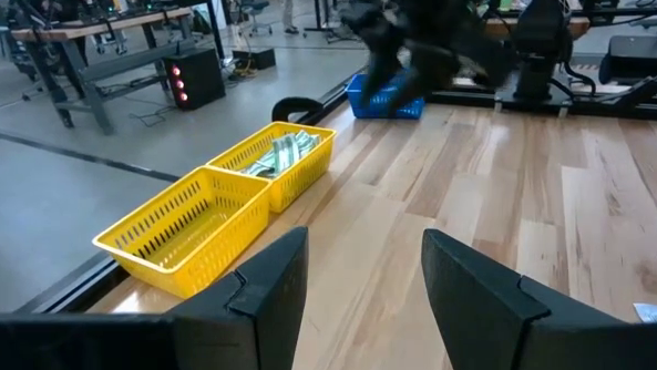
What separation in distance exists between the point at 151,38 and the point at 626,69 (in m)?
3.794

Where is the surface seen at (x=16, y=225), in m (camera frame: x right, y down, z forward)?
(-1.765, 0.229, 2.050)

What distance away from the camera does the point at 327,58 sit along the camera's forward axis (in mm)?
4789

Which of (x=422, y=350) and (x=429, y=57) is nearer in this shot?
(x=422, y=350)

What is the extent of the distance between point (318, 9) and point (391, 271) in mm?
5587

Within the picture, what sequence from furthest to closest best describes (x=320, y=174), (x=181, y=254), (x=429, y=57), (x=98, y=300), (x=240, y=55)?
1. (x=240, y=55)
2. (x=320, y=174)
3. (x=181, y=254)
4. (x=98, y=300)
5. (x=429, y=57)

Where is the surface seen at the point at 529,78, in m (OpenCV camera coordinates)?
(0.365, -0.194, 0.642)

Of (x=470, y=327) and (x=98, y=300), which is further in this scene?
(x=98, y=300)

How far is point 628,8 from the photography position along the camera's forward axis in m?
1.416

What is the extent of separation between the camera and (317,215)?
17.59 inches

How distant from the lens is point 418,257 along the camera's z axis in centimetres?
36.6

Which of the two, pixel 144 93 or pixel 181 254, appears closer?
pixel 181 254

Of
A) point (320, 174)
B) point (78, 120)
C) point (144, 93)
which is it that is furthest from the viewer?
point (144, 93)

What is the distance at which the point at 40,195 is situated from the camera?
2320 millimetres

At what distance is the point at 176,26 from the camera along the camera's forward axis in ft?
11.997

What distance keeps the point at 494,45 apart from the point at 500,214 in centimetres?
20.3

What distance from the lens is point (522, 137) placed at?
57.6cm

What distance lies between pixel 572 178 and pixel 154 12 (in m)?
3.751

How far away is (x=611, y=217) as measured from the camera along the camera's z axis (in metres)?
0.390

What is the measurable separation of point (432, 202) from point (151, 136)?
3.057 m

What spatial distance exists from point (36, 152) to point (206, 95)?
4.847 feet

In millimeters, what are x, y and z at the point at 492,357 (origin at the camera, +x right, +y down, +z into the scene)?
(32, 34, 68)

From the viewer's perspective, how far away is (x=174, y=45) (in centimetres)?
349.2
